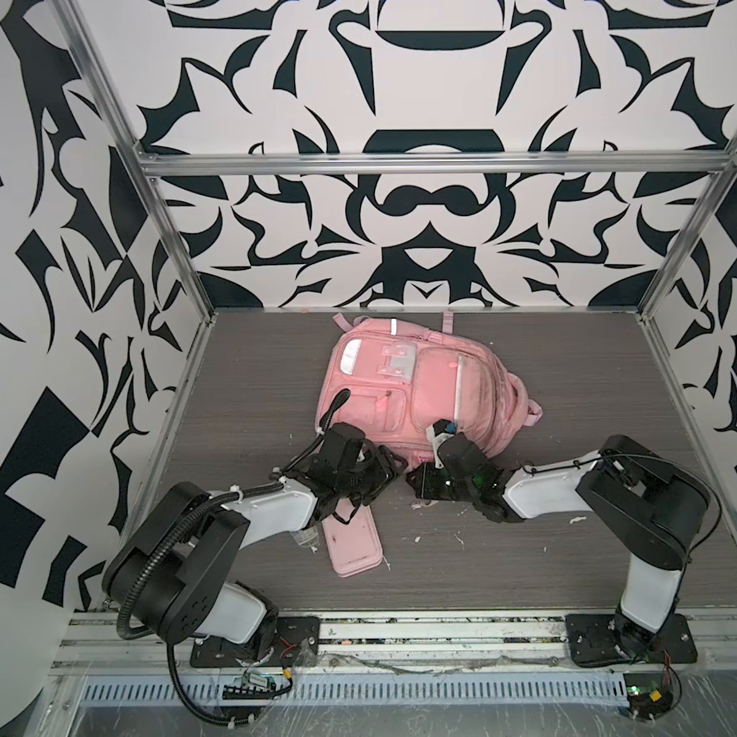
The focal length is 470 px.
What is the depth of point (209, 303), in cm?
126.2
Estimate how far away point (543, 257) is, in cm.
117.8
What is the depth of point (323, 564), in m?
0.834
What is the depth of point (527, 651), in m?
0.748
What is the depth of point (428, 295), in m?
1.259
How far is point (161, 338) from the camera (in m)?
1.084
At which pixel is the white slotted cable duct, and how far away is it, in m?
(534, 688), 0.718 m
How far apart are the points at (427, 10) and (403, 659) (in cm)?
105.8
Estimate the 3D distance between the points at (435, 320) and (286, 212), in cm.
44.4
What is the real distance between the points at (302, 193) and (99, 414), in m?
0.601
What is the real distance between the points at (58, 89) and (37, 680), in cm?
94.3
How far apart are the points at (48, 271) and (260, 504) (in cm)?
53.6
